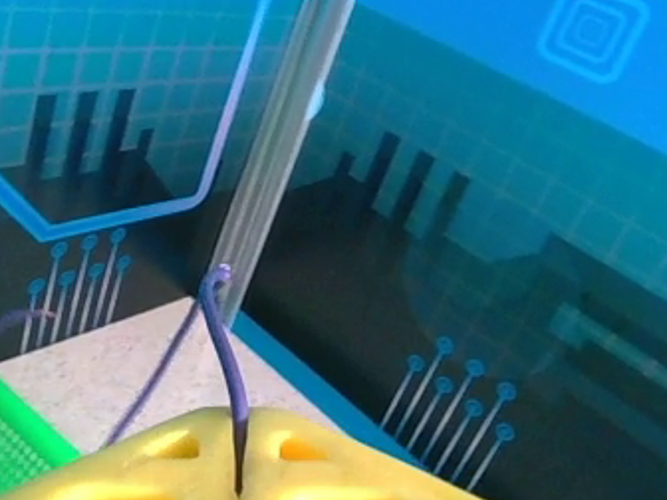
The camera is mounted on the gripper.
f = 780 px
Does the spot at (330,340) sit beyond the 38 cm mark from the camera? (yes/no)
yes

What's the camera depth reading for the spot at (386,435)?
Estimated at 89.8 cm.

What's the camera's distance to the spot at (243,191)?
I'd estimate 90.9 cm.

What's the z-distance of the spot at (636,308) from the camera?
Depth: 71.5 cm.

